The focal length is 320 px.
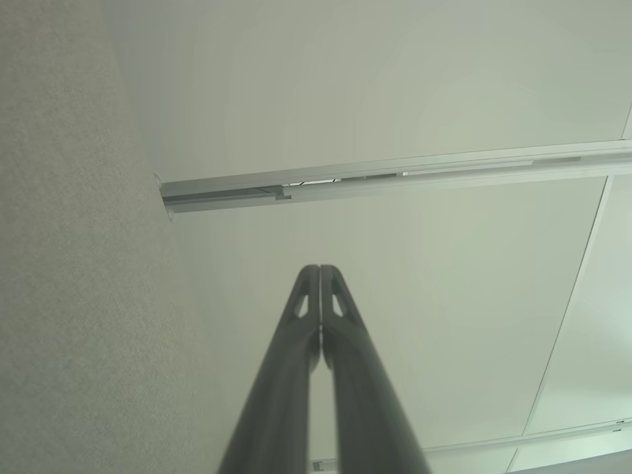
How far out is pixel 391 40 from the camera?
22.68 inches

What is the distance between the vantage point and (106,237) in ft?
0.823

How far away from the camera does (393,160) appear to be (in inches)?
26.40

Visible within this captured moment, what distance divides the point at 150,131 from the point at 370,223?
0.483 metres

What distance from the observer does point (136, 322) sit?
27.2 centimetres

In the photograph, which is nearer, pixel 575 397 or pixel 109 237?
pixel 109 237

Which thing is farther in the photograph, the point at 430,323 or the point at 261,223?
the point at 430,323

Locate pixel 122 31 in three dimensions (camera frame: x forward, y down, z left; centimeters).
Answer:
(54.8, -34.5, 32.3)

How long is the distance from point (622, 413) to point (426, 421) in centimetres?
77.8

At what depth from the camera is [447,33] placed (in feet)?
1.880

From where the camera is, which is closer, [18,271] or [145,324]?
[18,271]

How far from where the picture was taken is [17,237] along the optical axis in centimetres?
17.0

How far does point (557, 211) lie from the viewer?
749 mm

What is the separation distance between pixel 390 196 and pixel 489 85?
28.1 centimetres

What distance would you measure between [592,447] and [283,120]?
1664 millimetres

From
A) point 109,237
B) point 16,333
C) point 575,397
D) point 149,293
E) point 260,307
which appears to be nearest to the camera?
point 16,333

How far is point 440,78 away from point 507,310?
63.7cm

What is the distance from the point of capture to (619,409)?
42.75 inches

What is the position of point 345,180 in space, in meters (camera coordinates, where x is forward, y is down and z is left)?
(0.698, -0.122, -0.066)

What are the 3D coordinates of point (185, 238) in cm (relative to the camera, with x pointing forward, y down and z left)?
(72.2, 0.4, 28.6)

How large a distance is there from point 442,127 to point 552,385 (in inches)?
37.62

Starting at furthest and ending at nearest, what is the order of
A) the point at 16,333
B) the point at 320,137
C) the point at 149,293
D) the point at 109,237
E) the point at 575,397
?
the point at 575,397
the point at 320,137
the point at 149,293
the point at 109,237
the point at 16,333

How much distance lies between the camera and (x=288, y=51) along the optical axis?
0.577 meters
